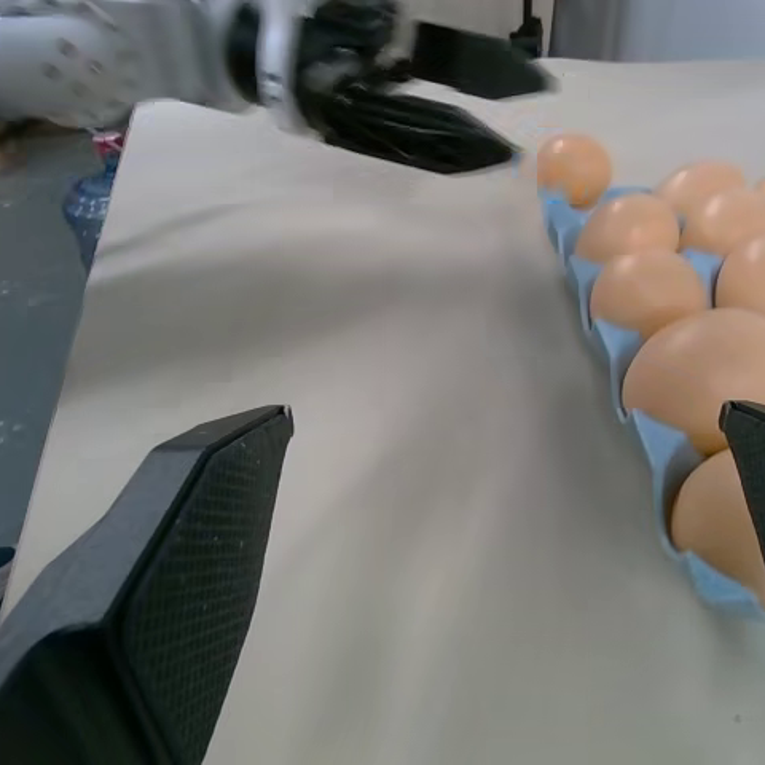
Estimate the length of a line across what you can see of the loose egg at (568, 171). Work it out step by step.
Actual size ~ 4.3 cm
Opposite edges: (537, 171), (611, 171)
Size in the image = 611 - 537 = 74 px
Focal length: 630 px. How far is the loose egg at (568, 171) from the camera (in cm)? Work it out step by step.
Distance = focal length * actual size / size in the image = 630 * 4.3 / 74 = 36.6 cm
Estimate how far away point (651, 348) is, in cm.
19.1
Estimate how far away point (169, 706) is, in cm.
6.2
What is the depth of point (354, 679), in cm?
14.6
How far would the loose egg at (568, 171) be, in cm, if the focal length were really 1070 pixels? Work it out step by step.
Distance = focal length * actual size / size in the image = 1070 * 4.3 / 74 = 62.2 cm
